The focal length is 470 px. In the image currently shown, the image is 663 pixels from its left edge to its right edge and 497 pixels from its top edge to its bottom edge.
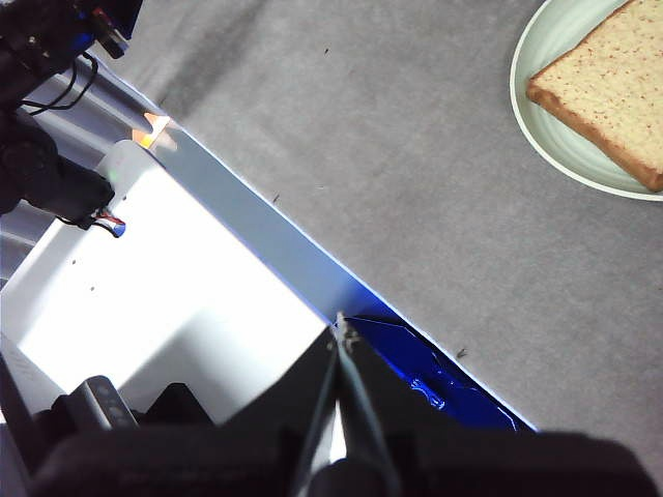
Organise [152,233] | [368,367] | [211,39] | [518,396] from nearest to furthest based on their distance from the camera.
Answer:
[368,367] → [518,396] → [152,233] → [211,39]

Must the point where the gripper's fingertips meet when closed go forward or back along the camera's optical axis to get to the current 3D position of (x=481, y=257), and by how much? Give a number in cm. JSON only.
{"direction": "forward", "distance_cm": 21.2}

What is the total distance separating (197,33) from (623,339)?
0.53m

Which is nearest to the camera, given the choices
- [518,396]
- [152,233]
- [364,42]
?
[518,396]

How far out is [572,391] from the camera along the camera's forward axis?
11.76 inches

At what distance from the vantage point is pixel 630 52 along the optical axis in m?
0.32

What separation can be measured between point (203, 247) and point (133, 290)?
9.3 centimetres

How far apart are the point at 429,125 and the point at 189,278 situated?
0.27 m

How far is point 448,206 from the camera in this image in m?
0.37

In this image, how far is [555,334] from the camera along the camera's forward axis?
31.2 centimetres

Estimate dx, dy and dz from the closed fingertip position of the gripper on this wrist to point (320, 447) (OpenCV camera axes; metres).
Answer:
(-0.004, 0.016, -0.035)

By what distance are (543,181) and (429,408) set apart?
30.0cm

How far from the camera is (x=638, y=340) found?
0.29 m

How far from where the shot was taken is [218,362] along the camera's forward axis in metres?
0.41

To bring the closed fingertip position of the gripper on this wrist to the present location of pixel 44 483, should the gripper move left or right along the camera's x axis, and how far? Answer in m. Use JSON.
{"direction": "left", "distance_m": 0.034}

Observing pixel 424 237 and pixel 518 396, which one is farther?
pixel 424 237

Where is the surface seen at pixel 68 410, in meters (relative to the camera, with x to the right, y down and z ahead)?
(-0.197, 0.119, 0.340)

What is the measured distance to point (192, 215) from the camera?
0.47m

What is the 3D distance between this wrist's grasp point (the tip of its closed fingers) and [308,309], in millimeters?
263

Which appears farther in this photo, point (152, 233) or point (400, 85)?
point (152, 233)

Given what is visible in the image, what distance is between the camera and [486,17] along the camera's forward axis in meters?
0.40

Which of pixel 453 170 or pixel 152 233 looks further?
pixel 152 233

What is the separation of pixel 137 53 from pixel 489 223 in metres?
0.50

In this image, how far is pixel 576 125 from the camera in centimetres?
32.8

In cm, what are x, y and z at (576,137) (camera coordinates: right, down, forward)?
(16.9, -7.8, 33.5)

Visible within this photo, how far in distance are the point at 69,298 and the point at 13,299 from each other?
100 millimetres

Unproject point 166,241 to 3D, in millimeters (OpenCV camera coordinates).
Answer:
(-178, -5, 480)
